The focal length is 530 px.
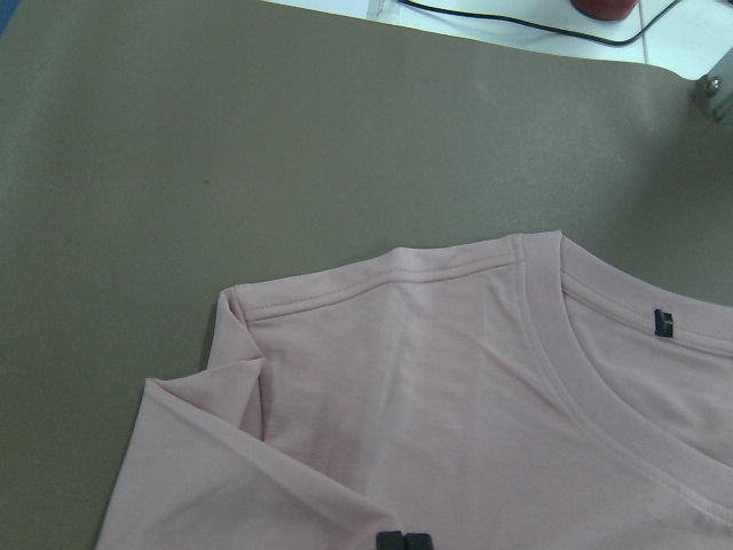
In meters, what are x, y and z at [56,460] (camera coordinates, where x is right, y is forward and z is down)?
(-0.112, 0.191, 0.066)

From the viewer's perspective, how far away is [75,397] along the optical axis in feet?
0.658

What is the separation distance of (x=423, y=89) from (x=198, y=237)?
0.137 m

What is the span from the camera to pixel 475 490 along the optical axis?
0.202 m

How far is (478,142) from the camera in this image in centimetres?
26.6

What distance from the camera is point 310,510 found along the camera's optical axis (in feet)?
0.621

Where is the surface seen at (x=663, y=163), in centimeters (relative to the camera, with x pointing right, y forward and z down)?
(15.2, 27.3, -5.9)

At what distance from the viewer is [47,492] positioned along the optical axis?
0.187m

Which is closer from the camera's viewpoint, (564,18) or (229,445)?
(229,445)

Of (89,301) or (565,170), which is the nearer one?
(89,301)

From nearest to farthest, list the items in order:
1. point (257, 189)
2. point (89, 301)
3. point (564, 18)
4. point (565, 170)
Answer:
point (89, 301), point (257, 189), point (565, 170), point (564, 18)

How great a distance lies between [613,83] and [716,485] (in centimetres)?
20.5

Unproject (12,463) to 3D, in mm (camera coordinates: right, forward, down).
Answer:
(-127, 189, 66)

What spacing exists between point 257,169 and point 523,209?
12.7cm

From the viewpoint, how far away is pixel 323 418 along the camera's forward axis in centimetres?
20.6

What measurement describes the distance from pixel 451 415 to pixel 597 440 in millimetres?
60

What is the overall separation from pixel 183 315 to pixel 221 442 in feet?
0.176

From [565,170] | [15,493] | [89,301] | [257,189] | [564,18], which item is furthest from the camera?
[564,18]

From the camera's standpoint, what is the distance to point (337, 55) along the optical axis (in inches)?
10.94

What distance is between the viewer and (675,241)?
0.840 feet

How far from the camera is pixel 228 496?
19.2 cm

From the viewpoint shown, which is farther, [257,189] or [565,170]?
[565,170]

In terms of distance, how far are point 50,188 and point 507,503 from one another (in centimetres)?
23.0
